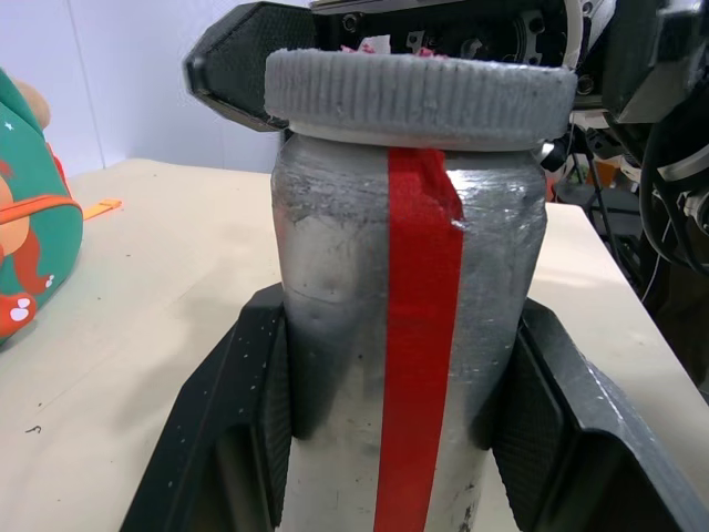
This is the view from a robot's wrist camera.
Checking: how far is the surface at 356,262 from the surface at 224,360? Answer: About 2.7cm.
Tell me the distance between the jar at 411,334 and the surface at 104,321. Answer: Somewhere around 32.8cm.
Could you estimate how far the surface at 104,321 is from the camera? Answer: I'd estimate 32.4cm.
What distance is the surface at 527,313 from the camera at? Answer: About 7.6cm from the camera.
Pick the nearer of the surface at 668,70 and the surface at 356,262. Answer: The surface at 356,262 is nearer the lens.
